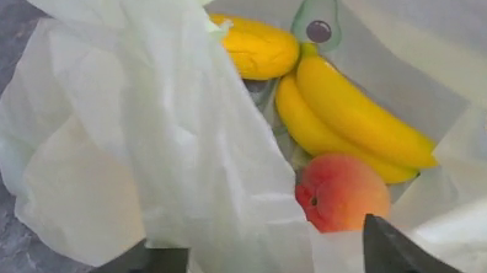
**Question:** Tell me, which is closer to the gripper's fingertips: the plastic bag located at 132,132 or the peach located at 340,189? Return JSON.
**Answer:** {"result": "plastic bag"}

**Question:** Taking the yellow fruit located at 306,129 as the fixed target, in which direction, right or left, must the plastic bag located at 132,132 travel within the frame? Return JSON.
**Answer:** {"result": "right"}

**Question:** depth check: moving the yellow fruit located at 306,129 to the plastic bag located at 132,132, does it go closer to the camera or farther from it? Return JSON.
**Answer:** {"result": "closer"}

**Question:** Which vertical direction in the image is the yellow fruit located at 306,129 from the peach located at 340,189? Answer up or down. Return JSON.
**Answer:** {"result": "up"}

